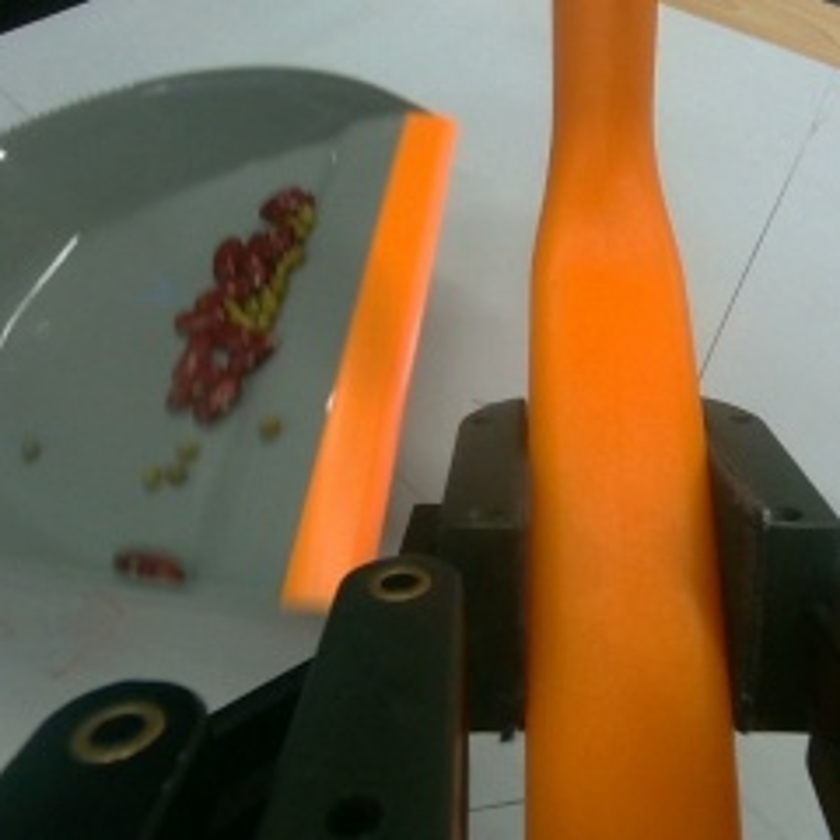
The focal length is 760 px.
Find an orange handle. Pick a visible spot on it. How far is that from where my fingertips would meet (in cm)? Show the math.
Where the fingertips would meet: pixel (597, 463), depth ≈ 11.2 cm
Orange handle: pixel (628, 677), depth ≈ 7.8 cm
Forward = object depth − fingertip depth = 7.8 − 11.2 = -3.4 cm
Right of the fingertips ≈ 0.0 cm
Down from the fingertips ≈ 2.0 cm
Distance = √(forward² + right² + down²) = √((-3.4)² + 0.0² + 2.0²) = 3.9 cm
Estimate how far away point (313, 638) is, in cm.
21.0
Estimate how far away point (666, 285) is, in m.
0.110
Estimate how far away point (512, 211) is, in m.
0.317
